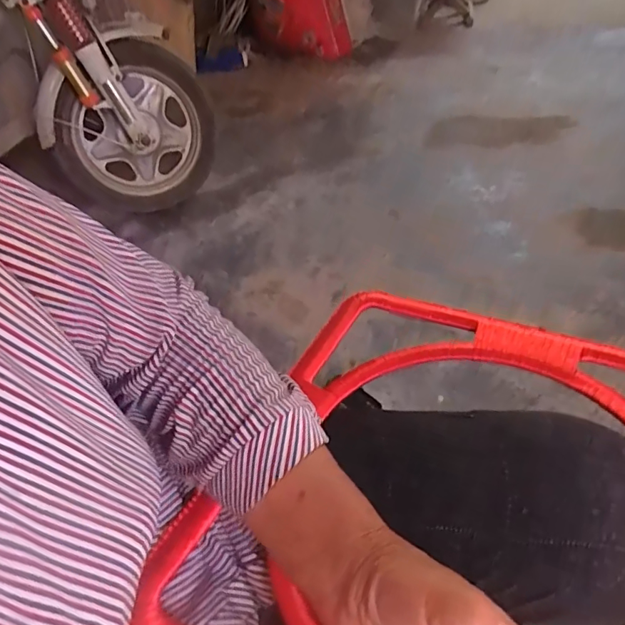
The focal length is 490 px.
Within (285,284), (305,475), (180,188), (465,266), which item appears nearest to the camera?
(305,475)

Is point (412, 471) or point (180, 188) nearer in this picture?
point (412, 471)

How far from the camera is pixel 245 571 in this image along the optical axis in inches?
12.41

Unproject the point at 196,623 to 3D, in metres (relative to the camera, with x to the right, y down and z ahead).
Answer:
(-0.066, 0.177, 0.281)

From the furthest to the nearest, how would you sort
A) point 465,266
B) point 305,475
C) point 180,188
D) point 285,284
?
point 180,188
point 465,266
point 285,284
point 305,475

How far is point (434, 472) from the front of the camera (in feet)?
1.01

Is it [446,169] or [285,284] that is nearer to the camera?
[285,284]

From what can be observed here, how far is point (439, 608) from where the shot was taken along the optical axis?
0.21 meters

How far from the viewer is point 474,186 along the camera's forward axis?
4.072 ft

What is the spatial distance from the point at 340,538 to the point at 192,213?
119.3 cm

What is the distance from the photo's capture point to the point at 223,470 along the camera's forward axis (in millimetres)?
302

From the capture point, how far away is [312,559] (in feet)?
0.87

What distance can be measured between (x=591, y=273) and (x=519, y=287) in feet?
0.48

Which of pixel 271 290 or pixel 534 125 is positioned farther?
pixel 534 125

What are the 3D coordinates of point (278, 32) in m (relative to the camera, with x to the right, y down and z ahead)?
(-0.145, -1.198, 2.112)

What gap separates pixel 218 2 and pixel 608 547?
8.222 feet

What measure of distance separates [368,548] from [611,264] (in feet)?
3.40

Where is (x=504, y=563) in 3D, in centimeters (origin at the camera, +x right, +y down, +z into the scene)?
(11.1, 14.5, 28.5)

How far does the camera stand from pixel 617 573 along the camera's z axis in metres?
0.27

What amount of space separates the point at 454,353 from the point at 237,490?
20.6 cm

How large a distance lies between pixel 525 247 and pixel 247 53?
1.59 metres

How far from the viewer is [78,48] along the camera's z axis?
1097 mm

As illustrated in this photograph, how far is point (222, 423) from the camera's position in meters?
0.31
